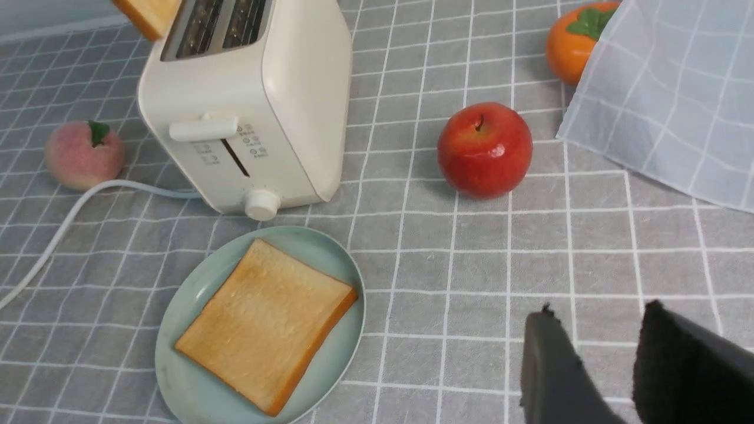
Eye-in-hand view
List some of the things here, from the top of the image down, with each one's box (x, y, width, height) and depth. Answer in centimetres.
white toaster: [138, 0, 214, 221], 40.2 cm
white cloth: [557, 0, 197, 212], 46.7 cm
orange persimmon: [545, 1, 75, 84], 49.4 cm
red apple: [438, 102, 95, 97], 43.4 cm
pink peach: [44, 121, 80, 70], 57.7 cm
light green plate: [155, 226, 211, 198], 44.7 cm
toasted bread slice: [174, 238, 184, 178], 44.4 cm

